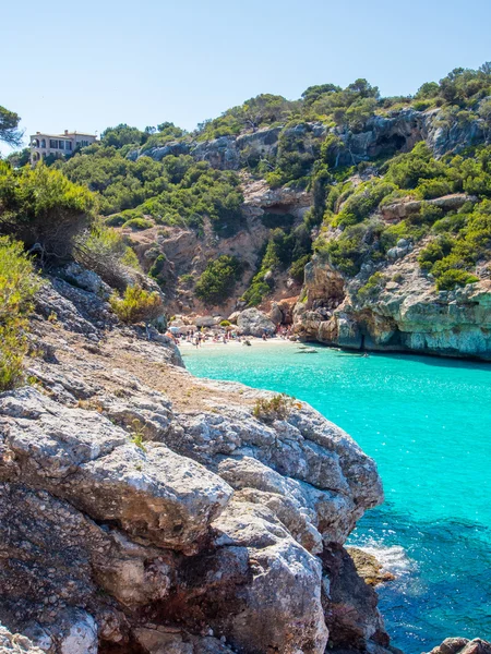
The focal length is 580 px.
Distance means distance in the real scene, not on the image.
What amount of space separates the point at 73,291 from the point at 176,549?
7.68 m

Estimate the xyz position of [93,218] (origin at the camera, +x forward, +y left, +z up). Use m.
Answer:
(16.31, 4.25, 3.03)

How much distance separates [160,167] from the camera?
71000mm

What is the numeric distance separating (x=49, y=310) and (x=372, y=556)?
8.46 meters

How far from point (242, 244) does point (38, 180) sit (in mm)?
47692

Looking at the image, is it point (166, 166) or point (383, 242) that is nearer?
point (383, 242)

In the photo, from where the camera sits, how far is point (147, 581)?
5.39 metres

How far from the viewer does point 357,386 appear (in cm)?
2941

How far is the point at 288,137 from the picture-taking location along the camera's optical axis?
65625 millimetres

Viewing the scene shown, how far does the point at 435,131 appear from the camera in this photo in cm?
5222

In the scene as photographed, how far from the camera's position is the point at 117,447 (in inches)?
220

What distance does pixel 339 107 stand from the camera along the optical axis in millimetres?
68812

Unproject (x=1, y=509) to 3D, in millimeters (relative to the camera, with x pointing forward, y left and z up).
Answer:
(4922, 2055, -1540)

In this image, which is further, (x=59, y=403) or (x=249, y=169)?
(x=249, y=169)

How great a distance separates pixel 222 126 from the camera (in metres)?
76.4

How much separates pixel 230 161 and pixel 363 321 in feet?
115

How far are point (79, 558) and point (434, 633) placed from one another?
7.51 m

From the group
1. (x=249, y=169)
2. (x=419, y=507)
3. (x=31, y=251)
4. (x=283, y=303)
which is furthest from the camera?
(x=249, y=169)

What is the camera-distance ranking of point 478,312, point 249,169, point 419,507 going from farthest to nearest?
1. point 249,169
2. point 478,312
3. point 419,507

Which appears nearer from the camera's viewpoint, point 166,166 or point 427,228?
point 427,228

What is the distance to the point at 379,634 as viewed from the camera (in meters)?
8.70

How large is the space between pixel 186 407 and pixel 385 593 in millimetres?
6206

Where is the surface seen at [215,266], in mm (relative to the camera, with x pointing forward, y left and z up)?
(58250, 2993, 6040)
